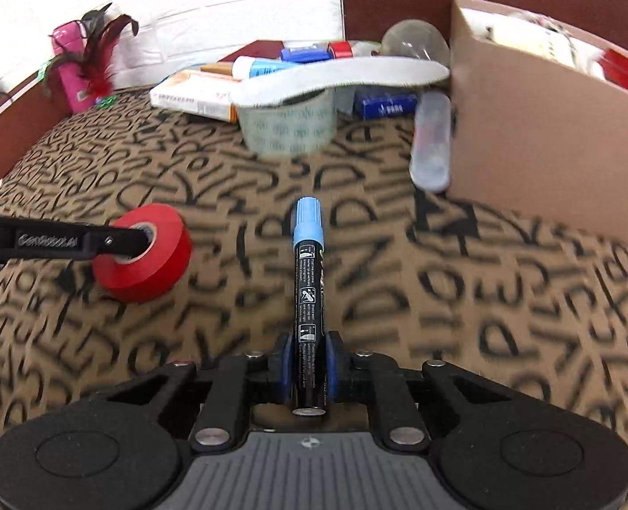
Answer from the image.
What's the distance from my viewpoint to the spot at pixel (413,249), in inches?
It's 7.7 in away.

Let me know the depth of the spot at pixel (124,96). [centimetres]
47.8 cm or so.

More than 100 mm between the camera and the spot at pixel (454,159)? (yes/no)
yes

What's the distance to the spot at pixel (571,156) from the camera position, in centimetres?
Around 15.4 cm.

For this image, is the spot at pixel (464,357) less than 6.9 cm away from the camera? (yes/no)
no

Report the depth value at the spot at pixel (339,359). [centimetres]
Somewhere near 9.9 cm.

